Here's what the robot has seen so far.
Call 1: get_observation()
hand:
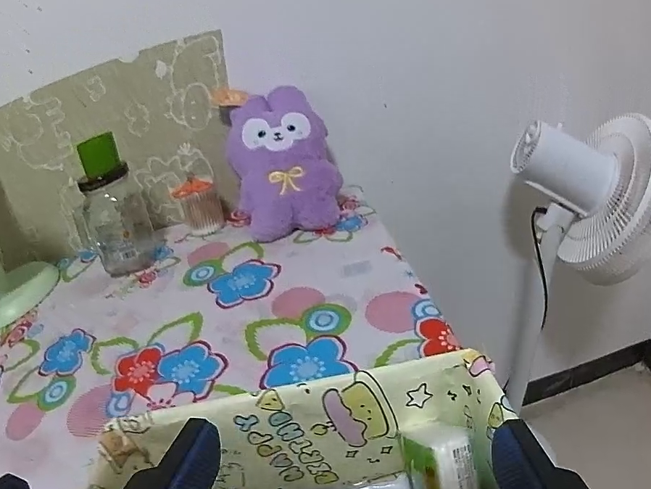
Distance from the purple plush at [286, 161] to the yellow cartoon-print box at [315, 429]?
About 415 millimetres
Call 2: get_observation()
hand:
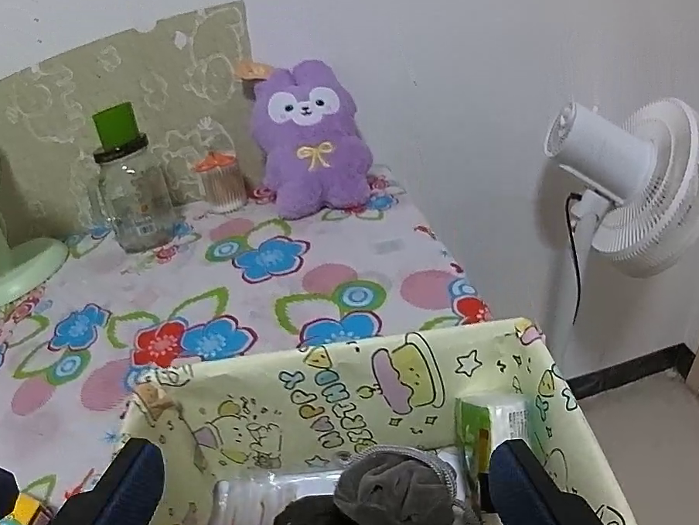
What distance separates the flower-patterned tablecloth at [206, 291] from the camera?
About 481 millimetres
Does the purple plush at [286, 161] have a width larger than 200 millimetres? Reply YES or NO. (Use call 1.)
NO
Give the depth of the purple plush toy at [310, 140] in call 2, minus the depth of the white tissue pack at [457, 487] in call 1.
383 millimetres
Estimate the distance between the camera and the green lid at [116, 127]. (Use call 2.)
About 506 millimetres
